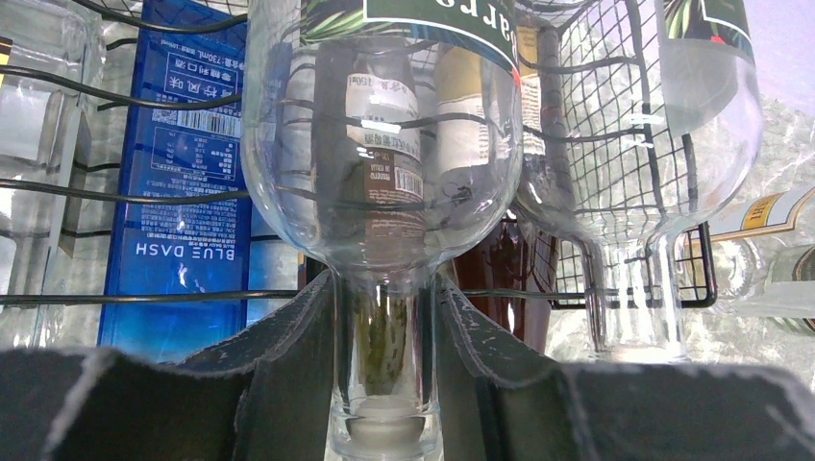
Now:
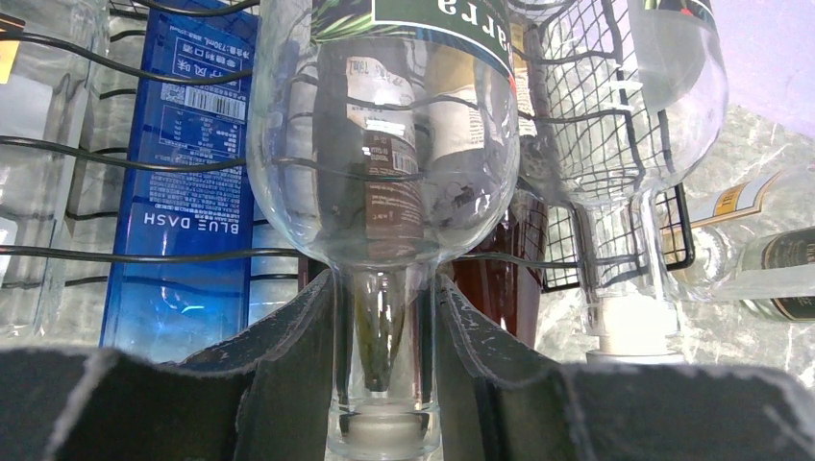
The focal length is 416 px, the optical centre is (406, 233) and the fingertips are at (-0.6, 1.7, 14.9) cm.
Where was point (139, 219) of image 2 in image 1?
[131, 248]
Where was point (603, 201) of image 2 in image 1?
[618, 239]
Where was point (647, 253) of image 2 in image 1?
[661, 288]
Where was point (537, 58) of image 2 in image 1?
[551, 63]
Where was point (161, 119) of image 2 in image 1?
[153, 142]
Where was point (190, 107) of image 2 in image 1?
[183, 127]
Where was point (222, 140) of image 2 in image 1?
[217, 161]
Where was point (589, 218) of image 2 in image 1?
[602, 257]
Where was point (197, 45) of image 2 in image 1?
[190, 59]
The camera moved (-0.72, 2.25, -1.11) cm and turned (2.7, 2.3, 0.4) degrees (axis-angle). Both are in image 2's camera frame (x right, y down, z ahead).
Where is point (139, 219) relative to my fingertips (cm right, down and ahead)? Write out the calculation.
Same point in image 1: (131, 248)
Lens distortion: small
Corrected for the turn = (131, 248) rotated by (-2.7, -2.3, -0.4) degrees = (106, 270)
Disparity in y = 270 - 219 = 51 px
Pixels from centre = 270 - 233 = 37 px
Depth = (focal length × move down - pixels from centre × move ahead) / disparity = (416 × 2.25 - 37 × (-1.11)) / 51 = (936 - (-41.07)) / 51 = 977.07 / 51 = 19.2 cm
Right of the camera = (x - centre x) × depth / focal length = (139 - 406) × 19.2 / 416 = -12.3 cm
Down from the camera = (y - centre y) × depth / focal length = (219 - 233) × 19.2 / 416 = -0.6 cm
From the fingertips = (right, down, depth) - fingertips = (-12.3, -0.6, 19.2) - (-0.6, 1.7, 14.9) = (-11.7, -2.3, 4.3) cm
Between the fingers? no
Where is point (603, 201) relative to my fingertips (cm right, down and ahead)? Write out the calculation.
Same point in image 1: (618, 239)
Lens distortion: small
Corrected for the turn = (618, 239) rotated by (-2.7, -2.3, -0.4) degrees = (598, 257)
Disparity in y = 257 - 201 = 56 px
Pixels from centre = 257 - 233 = 24 px
Depth = (focal length × move down - pixels from centre × move ahead) / disparity = (416 × 2.25 - 24 × (-1.11)) / 56 = (936 - (-26.64)) / 56 = 962.64 / 56 = 17.2 cm
Right of the camera = (x - centre x) × depth / focal length = (603 - 406) × 17.2 / 416 = 8.1 cm
Down from the camera = (y - centre y) × depth / focal length = (201 - 233) × 17.2 / 416 = -1.3 cm
From the fingertips = (right, down, depth) - fingertips = (8.1, -1.3, 17.2) - (-0.6, 1.7, 14.9) = (8.7, -3.0, 2.3) cm
Between the fingers? no
